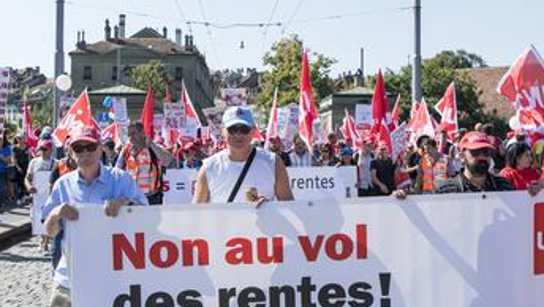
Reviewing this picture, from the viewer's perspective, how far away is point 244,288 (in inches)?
195

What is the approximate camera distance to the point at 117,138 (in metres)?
18.5

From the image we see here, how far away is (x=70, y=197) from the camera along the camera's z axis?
5.09 m

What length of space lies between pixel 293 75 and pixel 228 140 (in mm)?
63757

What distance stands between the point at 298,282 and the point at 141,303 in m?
0.95

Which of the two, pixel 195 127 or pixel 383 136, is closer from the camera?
pixel 383 136

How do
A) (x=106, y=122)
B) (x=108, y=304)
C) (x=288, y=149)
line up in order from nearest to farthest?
(x=108, y=304), (x=288, y=149), (x=106, y=122)

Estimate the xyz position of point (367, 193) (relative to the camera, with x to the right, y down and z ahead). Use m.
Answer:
(2.03, 0.85, 16.96)

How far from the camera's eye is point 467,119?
75.2 meters

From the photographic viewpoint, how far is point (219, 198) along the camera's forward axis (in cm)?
533

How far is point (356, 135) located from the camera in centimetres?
2458

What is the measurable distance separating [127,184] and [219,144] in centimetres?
2204

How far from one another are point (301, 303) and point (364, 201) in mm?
740

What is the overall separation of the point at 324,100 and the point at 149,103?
173ft

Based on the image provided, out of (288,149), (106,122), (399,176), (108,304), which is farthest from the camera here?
(106,122)

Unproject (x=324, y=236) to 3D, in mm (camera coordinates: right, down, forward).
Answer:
(331, 518, 5003)

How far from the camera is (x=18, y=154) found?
944 inches

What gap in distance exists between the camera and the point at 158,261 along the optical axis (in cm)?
495

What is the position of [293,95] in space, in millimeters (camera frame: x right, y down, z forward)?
(1829, -4864, 68206)

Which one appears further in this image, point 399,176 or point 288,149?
point 288,149

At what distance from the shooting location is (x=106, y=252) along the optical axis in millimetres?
4915

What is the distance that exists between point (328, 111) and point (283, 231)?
217ft

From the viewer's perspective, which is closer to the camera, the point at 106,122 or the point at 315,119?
the point at 315,119
